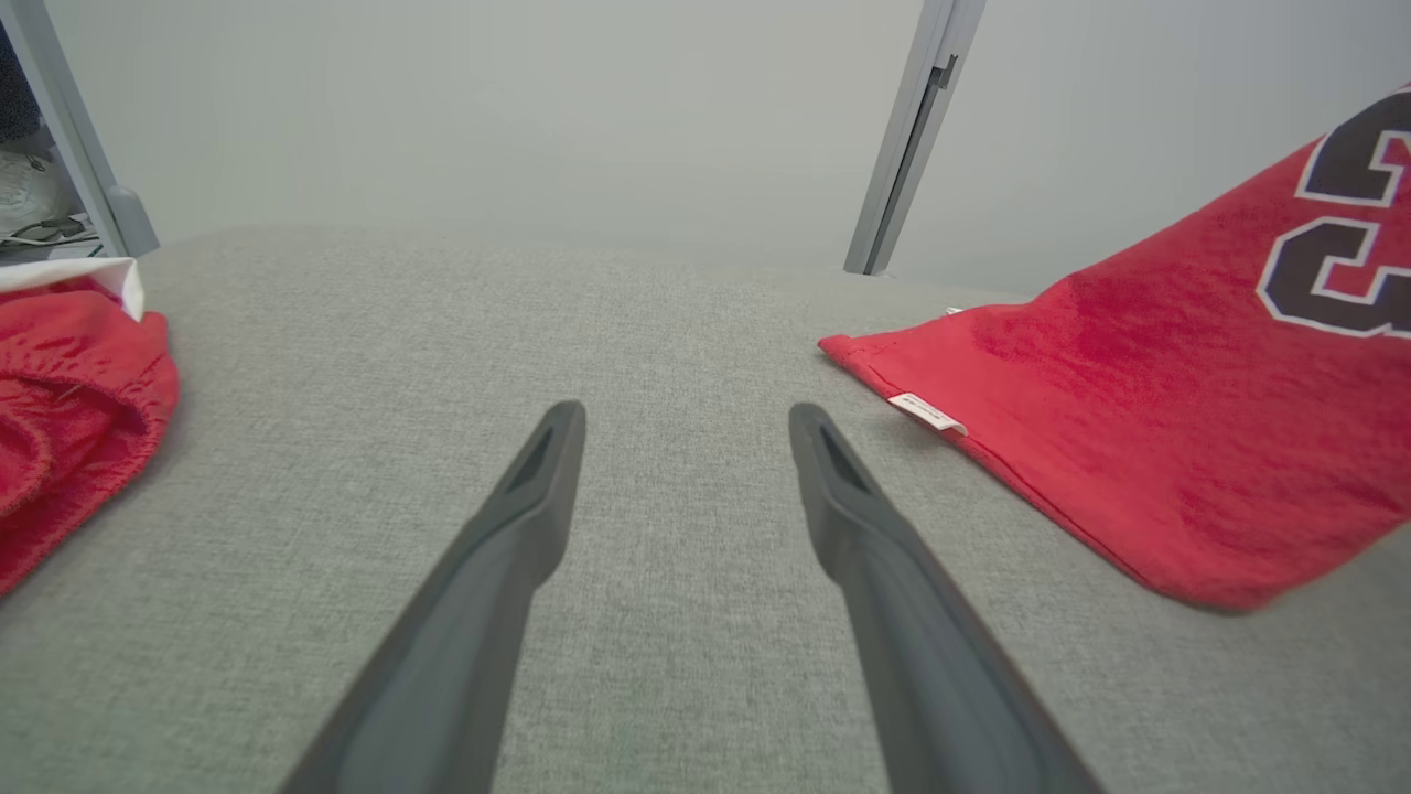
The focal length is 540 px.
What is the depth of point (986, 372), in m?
0.275
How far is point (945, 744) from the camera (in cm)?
5.2
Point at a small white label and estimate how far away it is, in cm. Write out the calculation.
Pixel: (904, 400)
Endpoints: (896, 395), (967, 434)
Span in pixels = √((967 - 896)² + (434 - 395)²) = 81 px
Actual span ≈ 3.5 cm
Distance from the camera = focal length · actual span / span in pixels = 540 · 3.5 / 81 = 23.3 cm
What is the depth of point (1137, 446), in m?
0.231
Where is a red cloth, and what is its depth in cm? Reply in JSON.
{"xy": [1187, 450], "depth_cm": 21.9}
